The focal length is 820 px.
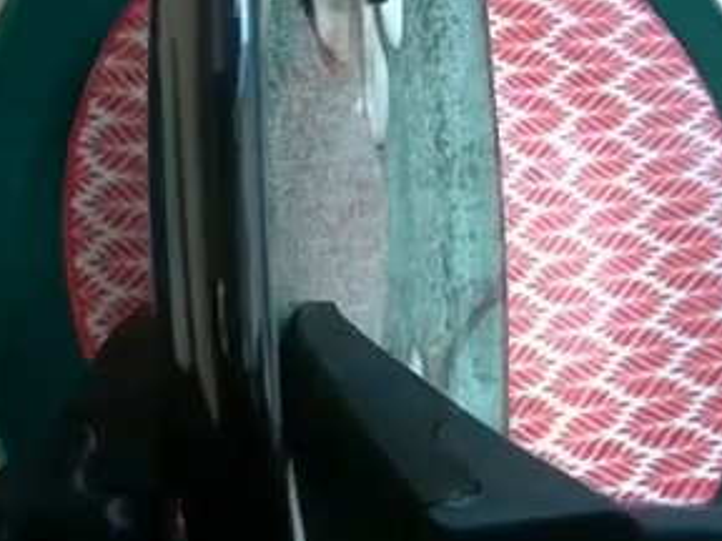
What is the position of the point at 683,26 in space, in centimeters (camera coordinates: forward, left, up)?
(27.2, -9.7, 7.6)

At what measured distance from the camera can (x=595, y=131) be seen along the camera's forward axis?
0.27 meters

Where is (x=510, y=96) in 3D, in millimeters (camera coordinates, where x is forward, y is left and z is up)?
(254, -43, 53)

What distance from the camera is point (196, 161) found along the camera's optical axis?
7.6 centimetres

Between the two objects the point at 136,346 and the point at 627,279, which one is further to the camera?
the point at 627,279

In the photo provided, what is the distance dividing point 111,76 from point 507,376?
0.13 m

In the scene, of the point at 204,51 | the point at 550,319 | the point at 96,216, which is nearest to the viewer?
the point at 204,51

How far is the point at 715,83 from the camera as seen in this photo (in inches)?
10.85

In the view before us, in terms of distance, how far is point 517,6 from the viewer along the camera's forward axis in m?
0.26

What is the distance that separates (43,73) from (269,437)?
13.4cm

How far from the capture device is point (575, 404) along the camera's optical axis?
0.839 feet

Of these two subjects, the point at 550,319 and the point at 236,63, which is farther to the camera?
the point at 550,319

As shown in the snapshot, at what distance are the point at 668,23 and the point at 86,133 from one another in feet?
0.61

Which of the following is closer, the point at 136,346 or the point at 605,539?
the point at 605,539

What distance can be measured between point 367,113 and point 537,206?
130 mm

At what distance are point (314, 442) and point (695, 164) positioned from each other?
0.22 metres

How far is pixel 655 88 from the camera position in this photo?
0.27 metres

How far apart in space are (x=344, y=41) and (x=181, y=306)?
0.208 ft

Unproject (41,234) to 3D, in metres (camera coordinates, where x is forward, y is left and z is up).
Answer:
(0.178, 0.073, 0.008)

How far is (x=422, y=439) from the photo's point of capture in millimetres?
72

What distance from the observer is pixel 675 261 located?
10.76 inches

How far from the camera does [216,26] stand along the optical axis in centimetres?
7.5

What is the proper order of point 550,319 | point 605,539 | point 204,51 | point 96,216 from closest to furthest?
point 605,539 → point 204,51 → point 96,216 → point 550,319
